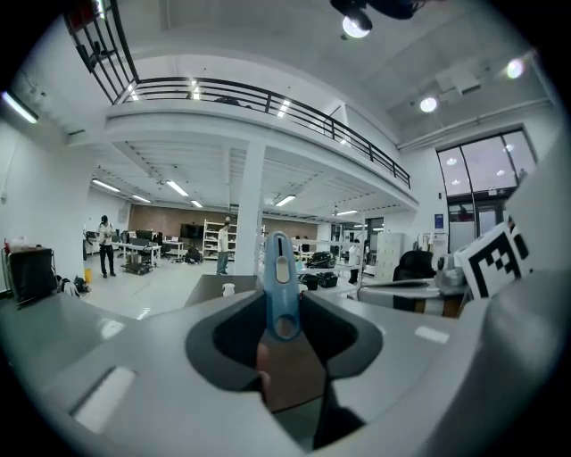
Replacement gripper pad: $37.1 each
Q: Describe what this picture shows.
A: A wide fisheye view from a gripper holding a blue object with a grey button-like part, in a bright workspace with desks, a few people and a railed upper level.
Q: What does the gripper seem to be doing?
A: Holding a blue handheld object
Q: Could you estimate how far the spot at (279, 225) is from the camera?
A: about 5.51 metres
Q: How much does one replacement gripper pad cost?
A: One replacement gripper pad costs $37.1.
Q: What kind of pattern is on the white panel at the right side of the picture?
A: It has a black and white blocky pattern, like a square fiducial marker.
